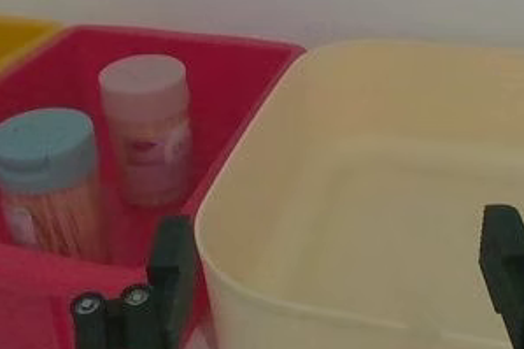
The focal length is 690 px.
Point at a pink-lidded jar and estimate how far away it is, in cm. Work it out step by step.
Location: (142, 88)
Endpoints: (139, 55), (162, 206)
Size in the image = √((162 - 139)² + (206 - 55)²) = 153 px
Real size ≈ 8.8 cm
Distance = focal length · real size / size in the image = 690 · 8.8 / 153 = 39.7 cm
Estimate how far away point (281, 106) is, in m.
0.380
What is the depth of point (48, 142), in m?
0.316
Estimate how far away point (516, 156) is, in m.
0.431
